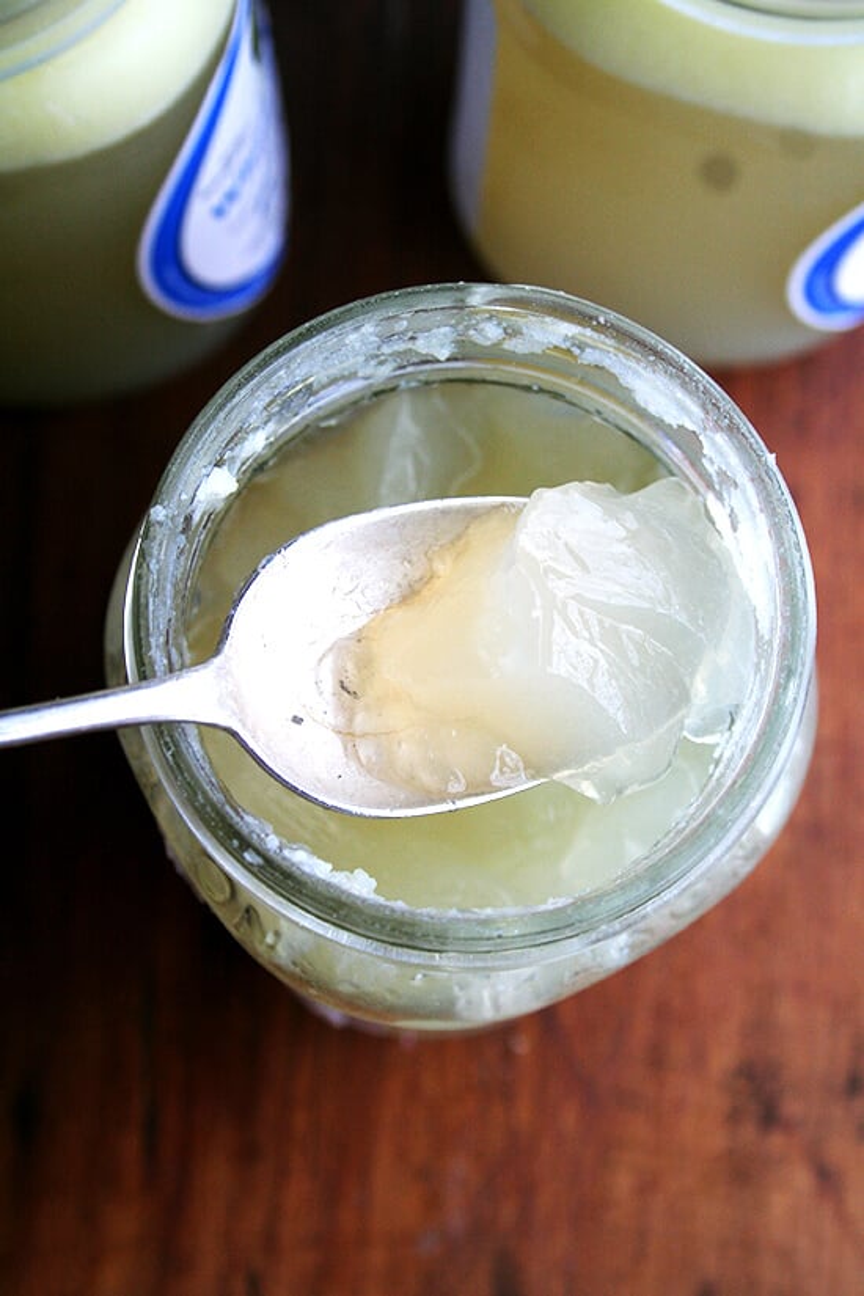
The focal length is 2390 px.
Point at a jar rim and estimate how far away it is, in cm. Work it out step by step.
Location: (228, 450)
Opposite edges: (219, 393), (732, 845)
Span in pixels = sqrt((732 - 219)^2 + (845 - 393)^2) = 684 px
Actual span ≈ 7.5 cm
Distance from the camera = focal length * actual span / span in pixels = 2390 * 7.5 / 684 = 26.2 cm
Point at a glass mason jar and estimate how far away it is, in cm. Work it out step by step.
Location: (534, 844)
Opposite edges: (453, 1026), (465, 291)
Span in pixels = sqrt((465 - 453)^2 + (1026 - 291)^2) = 735 px
Actual span ≈ 8.4 cm
Distance from the camera = focal length * actual span / span in pixels = 2390 * 8.4 / 735 = 27.3 cm
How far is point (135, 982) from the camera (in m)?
0.323
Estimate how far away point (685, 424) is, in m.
0.276
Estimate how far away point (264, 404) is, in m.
0.275
